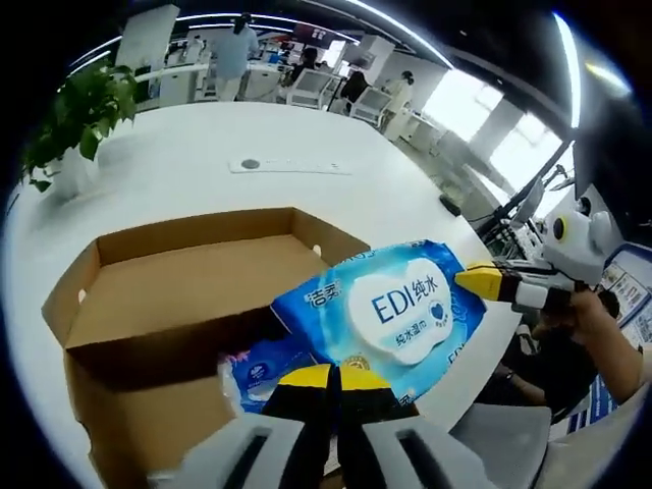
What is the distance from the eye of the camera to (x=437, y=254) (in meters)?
0.196

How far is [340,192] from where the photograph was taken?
444 millimetres

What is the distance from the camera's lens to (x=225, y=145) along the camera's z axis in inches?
16.10

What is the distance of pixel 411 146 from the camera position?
152.29 inches

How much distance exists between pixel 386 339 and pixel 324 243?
146mm

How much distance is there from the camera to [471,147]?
3266 mm

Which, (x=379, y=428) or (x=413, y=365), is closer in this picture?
(x=379, y=428)

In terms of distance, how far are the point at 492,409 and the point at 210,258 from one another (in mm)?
480

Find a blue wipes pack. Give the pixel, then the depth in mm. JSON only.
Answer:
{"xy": [392, 318], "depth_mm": 132}

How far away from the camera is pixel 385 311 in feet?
0.432

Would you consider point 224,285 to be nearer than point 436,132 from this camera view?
Yes

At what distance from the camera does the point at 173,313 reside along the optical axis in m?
0.127

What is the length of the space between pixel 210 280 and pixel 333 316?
0.424ft

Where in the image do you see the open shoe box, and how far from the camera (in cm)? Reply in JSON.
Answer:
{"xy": [173, 295], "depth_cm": 14.6}

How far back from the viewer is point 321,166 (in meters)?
0.482

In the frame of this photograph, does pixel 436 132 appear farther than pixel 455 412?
Yes

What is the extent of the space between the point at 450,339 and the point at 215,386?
22.7cm

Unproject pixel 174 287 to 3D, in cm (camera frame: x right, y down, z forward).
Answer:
(-14.7, 2.0, 15.5)

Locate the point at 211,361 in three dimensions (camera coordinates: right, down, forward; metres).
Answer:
(-0.122, 0.093, 0.169)
